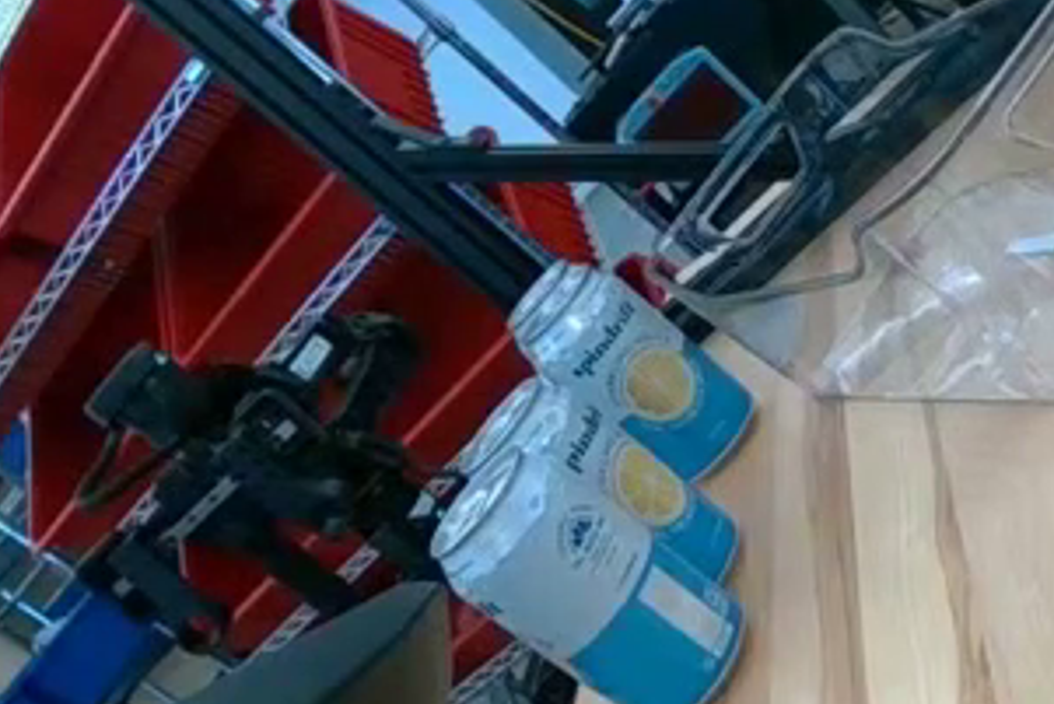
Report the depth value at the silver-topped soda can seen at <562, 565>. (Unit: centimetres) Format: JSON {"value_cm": 42.8}
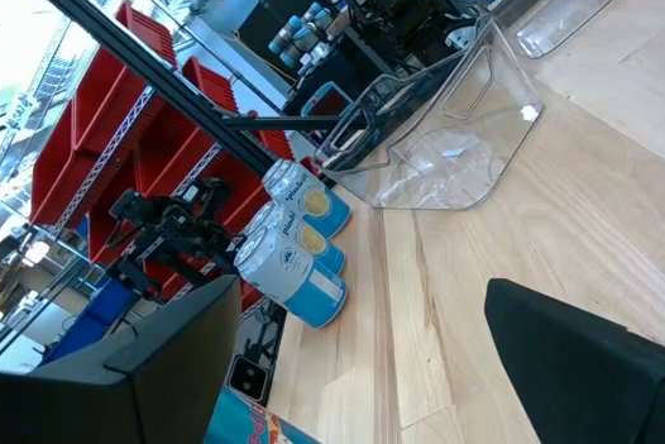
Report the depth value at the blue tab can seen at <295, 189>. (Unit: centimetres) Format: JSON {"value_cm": 58.4}
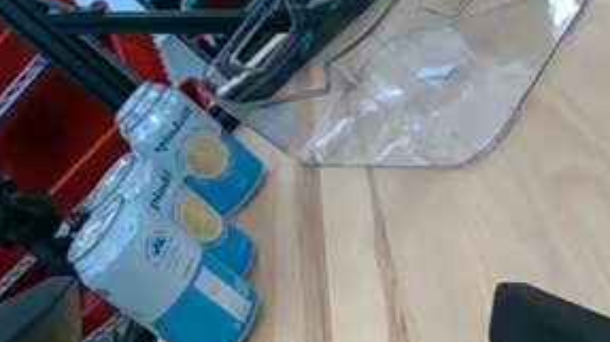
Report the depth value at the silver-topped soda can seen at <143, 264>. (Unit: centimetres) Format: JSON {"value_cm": 42.7}
